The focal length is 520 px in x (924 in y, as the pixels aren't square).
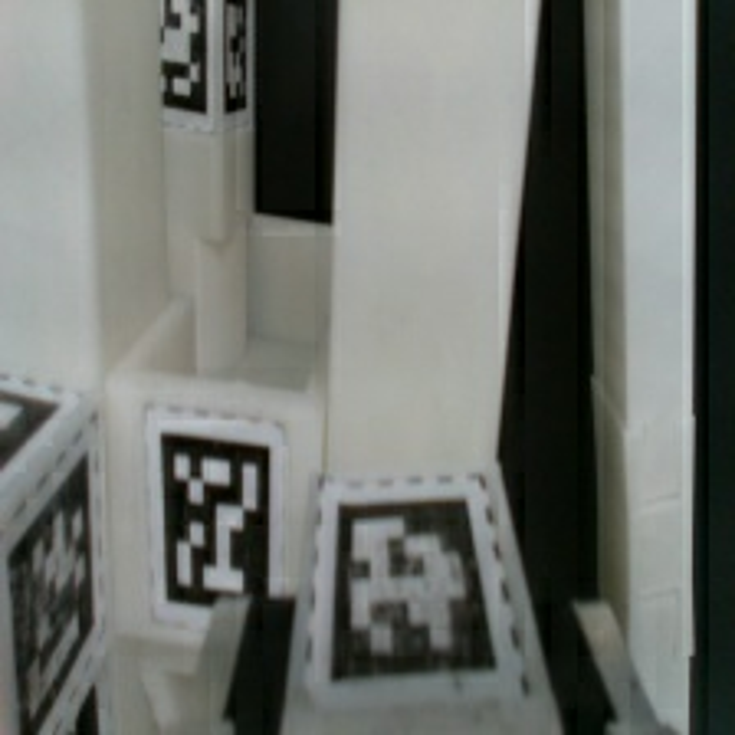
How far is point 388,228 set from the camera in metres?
0.091

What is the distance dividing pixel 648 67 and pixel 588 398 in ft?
0.236

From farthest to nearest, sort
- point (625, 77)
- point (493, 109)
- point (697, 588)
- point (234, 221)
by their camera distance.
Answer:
point (697, 588), point (234, 221), point (625, 77), point (493, 109)

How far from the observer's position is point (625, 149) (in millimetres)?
161

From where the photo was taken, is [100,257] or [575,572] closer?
[100,257]

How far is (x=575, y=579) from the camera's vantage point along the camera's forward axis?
0.693 ft

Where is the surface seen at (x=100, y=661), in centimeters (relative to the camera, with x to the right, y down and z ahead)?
(-5.5, 3.4, 10.5)

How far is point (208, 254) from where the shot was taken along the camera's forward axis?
0.572 feet

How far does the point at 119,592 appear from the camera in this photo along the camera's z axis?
0.107m

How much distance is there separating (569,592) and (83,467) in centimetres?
18.2

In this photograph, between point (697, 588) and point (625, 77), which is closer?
point (625, 77)

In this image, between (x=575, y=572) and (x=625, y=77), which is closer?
(x=625, y=77)

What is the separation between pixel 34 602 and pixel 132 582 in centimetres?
2.5

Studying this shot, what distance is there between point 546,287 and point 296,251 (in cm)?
9.3

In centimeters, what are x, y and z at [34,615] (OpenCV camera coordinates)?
(-5.4, 2.3, 8.3)

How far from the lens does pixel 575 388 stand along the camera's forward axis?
0.198 meters

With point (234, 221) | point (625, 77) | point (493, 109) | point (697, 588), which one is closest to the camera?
point (493, 109)

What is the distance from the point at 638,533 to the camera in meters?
0.178

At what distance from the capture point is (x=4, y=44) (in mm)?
89

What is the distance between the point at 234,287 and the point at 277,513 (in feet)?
0.308

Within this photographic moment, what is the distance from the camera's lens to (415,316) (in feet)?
0.307

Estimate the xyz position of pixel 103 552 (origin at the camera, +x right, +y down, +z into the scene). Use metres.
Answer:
(-0.054, 0.021, 0.104)
